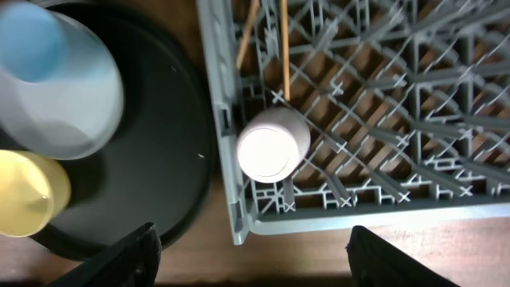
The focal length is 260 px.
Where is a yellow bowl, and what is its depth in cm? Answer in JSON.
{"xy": [24, 208], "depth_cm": 37.6}
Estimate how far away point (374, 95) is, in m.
0.307
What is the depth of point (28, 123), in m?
0.362
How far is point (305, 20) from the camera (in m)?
0.297
